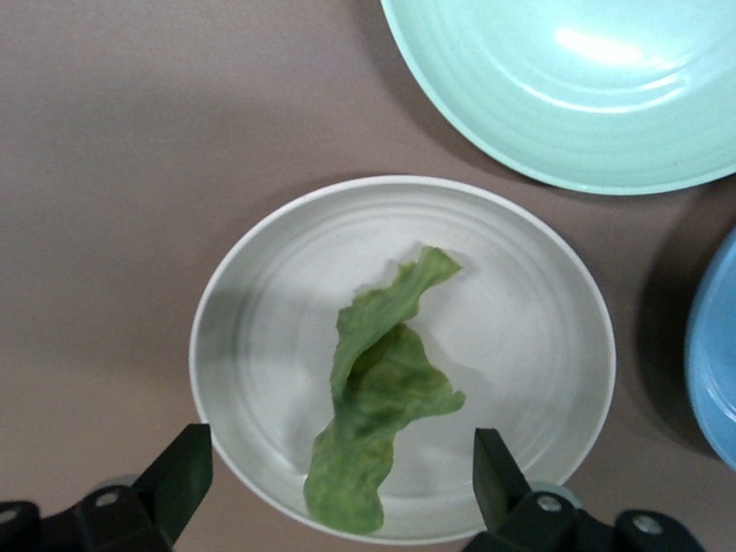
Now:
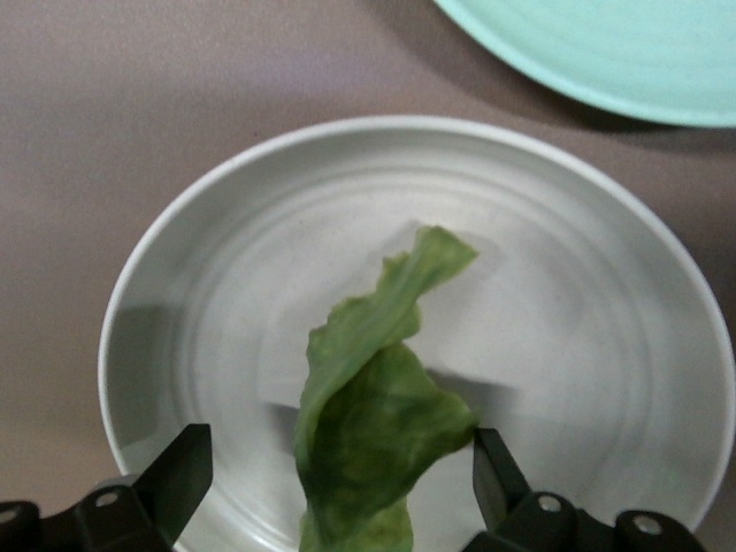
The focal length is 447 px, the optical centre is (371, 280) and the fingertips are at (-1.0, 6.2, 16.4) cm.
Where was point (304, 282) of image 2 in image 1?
[337, 276]
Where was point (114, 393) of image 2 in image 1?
[198, 353]
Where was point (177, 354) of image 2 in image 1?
[240, 324]
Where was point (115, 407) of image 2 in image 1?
[198, 363]
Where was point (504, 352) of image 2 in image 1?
[472, 330]
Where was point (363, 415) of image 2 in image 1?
[379, 373]
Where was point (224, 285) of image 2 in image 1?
[279, 277]
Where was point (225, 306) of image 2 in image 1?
[279, 291]
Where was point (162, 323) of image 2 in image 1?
[233, 303]
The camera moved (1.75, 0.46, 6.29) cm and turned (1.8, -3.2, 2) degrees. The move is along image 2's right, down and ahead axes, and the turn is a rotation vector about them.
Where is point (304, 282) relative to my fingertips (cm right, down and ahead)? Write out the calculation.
Same point in image 1: (337, 276)
Lens distortion: small
Without the rotation = (337, 276) rotated by (-1.8, 3.2, -2) degrees = (362, 291)
Parallax in x = 362 − 304 = 58 px
Pixels from centre = 362 − 371 = -9 px
Depth = (focal length × move right − pixels from centre × move ahead) ÷ parallax = (447 × 1.75 − (-9) × 6.29) ÷ 58 = (782.25 − (-56.61)) ÷ 58 = 838.86 ÷ 58 = 14.5 cm
Right of the camera = (x − centre x) × depth ÷ focal length = (304 − 371) × 14.5 ÷ 447 = -2.2 cm
Down from the camera = (y − centre y) × depth ÷ focal length = (282 − 280) × 14.5 ÷ 447 = 0.1 cm
Offset = (right, down, depth) − fingertips = (-2.2, 0.1, 14.5) − (-1.0, 6.2, 16.4) = (-1.2, -6.1, -1.9) cm
Between the fingers? no
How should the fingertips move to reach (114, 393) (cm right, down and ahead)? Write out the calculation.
Same point in image 1: (198, 353)
Lens distortion: small
Without the rotation = (198, 353) rotated by (-1.8, 3.2, -2) degrees = (228, 371)
Parallax in x = 228 − 114 = 114 px
Pixels from centre = 228 − 371 = -143 px
Depth = (focal length × move right − pixels from centre × move ahead) ÷ parallax = (447 × 1.75 − (-143) × 6.29) ÷ 114 = (782.25 − (-899.47)) ÷ 114 = 1681.72 ÷ 114 = 14.8 cm
Right of the camera = (x − centre x) × depth ÷ focal length = (114 − 371) × 14.8 ÷ 447 = -8.5 cm
Down from the camera = (y − centre y) × depth ÷ focal length = (393 − 280) × 14.8 ÷ 447 = 3.7 cm
Offset = (right, down, depth) − fingertips = (-8.5, 3.7, 14.8) − (-1.0, 6.2, 16.4) = (-7.5, -2.5, -1.6) cm
Between the fingers? no
